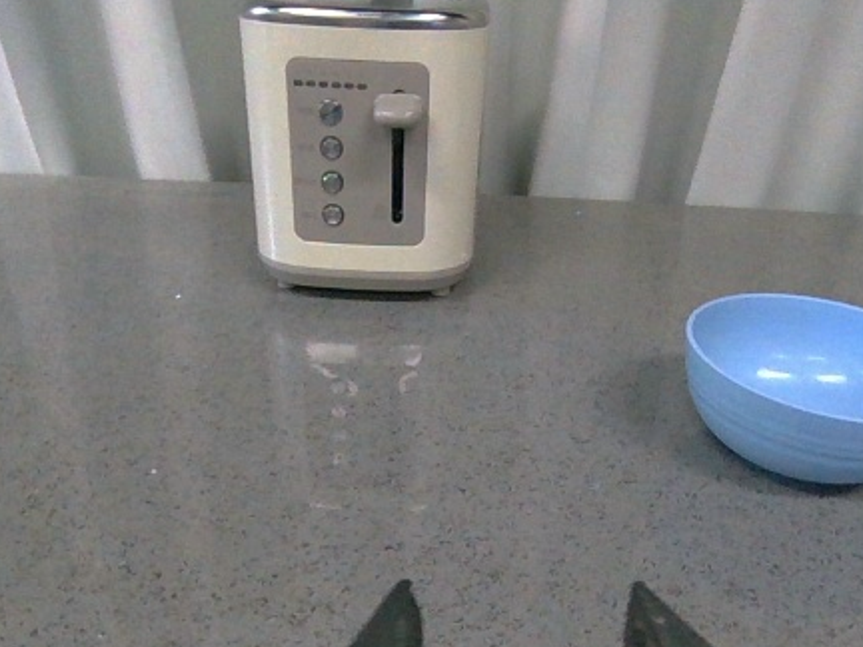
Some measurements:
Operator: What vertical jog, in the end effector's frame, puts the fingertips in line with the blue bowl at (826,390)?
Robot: Down: 122 millimeters.
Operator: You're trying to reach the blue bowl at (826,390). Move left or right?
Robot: Right.
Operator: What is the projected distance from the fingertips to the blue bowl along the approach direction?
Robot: 309 millimeters.
